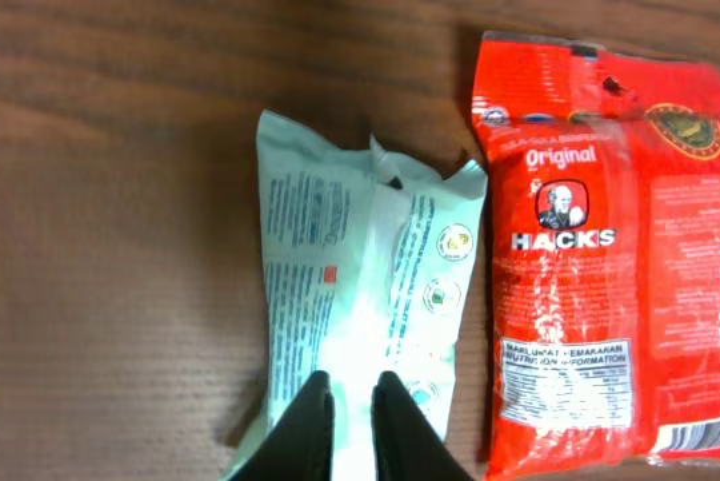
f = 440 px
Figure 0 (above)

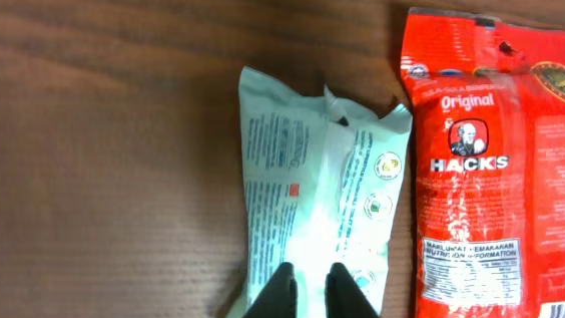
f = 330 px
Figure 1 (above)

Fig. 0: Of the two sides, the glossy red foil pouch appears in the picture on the right.
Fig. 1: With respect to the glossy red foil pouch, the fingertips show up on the left side of the frame.
